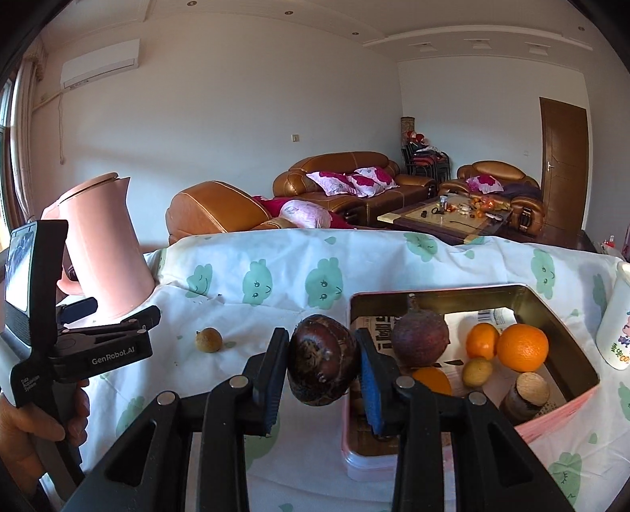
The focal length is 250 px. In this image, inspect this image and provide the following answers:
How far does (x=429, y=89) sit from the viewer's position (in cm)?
333.5

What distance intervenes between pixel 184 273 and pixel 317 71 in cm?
335.1

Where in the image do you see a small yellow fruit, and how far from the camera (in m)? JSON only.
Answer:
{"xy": [477, 373], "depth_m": 0.144}

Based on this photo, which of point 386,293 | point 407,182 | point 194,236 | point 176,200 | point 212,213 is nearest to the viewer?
point 386,293

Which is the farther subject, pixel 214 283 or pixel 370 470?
pixel 214 283

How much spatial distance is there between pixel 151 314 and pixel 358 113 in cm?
384.8

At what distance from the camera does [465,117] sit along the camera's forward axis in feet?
10.16

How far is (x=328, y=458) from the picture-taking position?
0.12 m

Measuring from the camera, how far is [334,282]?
0.28 m

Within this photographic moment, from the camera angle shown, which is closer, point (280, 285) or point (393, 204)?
point (280, 285)

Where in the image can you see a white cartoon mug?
[621,315]

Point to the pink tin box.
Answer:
(560, 346)

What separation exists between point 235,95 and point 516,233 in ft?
11.88

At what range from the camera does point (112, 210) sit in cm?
27.5

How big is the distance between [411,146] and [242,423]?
14.356ft

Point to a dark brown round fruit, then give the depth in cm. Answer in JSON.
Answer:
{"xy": [323, 358], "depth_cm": 9.5}

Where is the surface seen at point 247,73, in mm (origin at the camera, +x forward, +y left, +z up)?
(2072, 735, 2000)

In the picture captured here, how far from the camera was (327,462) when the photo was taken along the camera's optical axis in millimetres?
119

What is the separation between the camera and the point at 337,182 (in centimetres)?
238.0

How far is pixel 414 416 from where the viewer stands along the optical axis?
0.05 metres

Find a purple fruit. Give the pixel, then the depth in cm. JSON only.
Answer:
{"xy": [419, 342], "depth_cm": 16.4}

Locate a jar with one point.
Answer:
(524, 390)

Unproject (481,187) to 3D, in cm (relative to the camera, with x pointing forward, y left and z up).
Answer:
(269.8, -224.1, 96.8)
